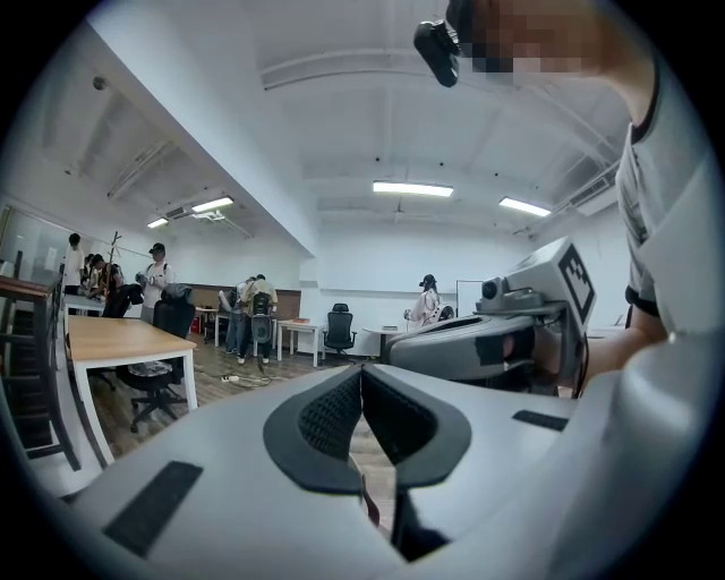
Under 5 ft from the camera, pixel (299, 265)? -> No
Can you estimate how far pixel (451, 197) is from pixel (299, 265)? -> Approximately 11.2 ft
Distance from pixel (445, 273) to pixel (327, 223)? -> Approximately 9.0 ft
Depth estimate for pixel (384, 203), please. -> Approximately 10.5 ft
